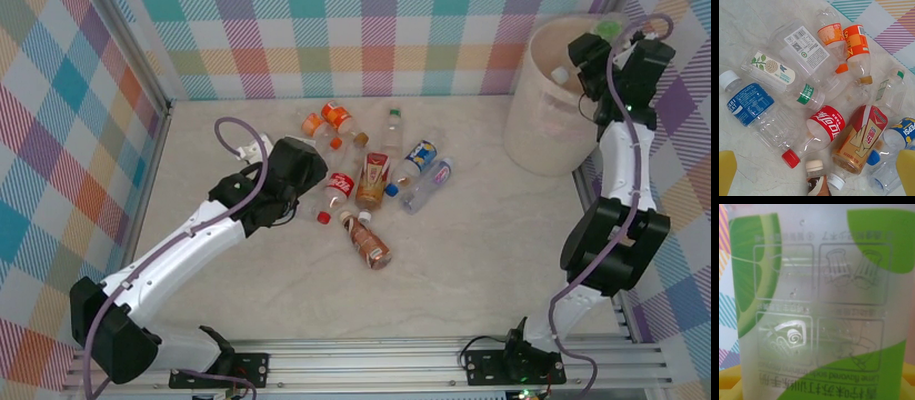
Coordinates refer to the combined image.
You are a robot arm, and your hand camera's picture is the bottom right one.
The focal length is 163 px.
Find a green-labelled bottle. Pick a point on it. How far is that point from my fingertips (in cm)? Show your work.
Where the fingertips would meet: at (820, 365), depth ≈ 9.3 cm
Green-labelled bottle: at (824, 307), depth ≈ 5.3 cm
Ahead = object depth - fingertip depth = 5.3 - 9.3 = -4.0 cm
Right of the fingertips ≈ 0.1 cm
Down from the fingertips ≈ -3.4 cm
Straight-line distance = √(ahead² + right² + down²) = √((-4.0)² + 0.1² + (-3.4)²) = 5.3 cm
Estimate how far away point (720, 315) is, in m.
0.36
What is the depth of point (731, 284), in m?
0.32
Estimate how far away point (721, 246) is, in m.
0.27
